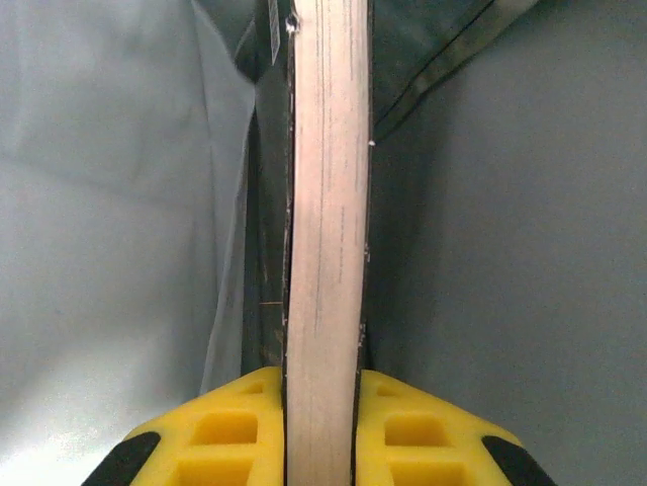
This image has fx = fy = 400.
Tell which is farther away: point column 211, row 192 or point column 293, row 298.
point column 211, row 192
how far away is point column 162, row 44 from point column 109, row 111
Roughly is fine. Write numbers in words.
six centimetres
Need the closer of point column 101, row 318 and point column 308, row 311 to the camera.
point column 308, row 311
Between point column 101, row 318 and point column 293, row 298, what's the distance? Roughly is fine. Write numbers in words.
fourteen centimetres
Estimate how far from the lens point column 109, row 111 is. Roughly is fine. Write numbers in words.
eighteen centimetres
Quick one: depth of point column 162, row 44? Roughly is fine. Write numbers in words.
twenty-one centimetres
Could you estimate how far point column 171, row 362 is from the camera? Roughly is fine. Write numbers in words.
twenty centimetres
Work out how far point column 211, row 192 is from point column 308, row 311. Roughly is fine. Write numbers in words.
nineteen centimetres
